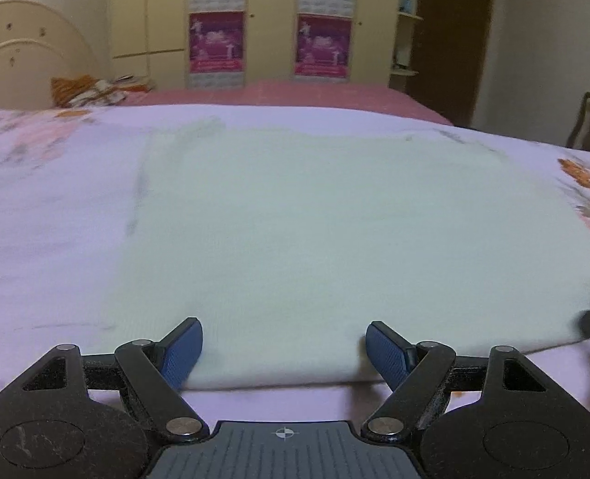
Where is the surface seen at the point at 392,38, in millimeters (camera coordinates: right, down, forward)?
(731, -1493, 2177)

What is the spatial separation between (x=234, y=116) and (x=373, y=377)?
337 mm

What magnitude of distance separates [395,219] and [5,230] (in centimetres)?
28.5

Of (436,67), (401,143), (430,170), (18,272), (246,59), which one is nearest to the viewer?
(18,272)

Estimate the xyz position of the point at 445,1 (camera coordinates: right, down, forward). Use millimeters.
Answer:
(1375, -2163, 2347)

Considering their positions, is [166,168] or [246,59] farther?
[246,59]

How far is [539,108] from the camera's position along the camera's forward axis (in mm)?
2258

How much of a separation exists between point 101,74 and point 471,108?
334.3cm

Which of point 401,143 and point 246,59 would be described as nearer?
point 401,143

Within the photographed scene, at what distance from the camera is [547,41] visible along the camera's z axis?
1.92 metres

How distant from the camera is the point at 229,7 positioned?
1.93m

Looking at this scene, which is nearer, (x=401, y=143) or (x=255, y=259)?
(x=255, y=259)

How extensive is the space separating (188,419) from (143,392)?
1.6 cm

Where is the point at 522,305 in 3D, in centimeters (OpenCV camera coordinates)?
(13.7, 3.9, 17.2)

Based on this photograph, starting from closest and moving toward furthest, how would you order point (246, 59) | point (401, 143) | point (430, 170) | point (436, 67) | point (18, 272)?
point (18, 272)
point (430, 170)
point (401, 143)
point (246, 59)
point (436, 67)

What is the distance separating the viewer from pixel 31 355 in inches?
4.70

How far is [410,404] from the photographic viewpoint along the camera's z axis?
7.0cm

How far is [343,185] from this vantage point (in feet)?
0.87

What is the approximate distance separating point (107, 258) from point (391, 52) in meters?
2.64

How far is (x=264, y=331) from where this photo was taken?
0.494ft

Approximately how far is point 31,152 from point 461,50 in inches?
137.46

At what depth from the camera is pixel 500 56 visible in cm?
258.1

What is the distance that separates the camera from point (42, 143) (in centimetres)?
29.4
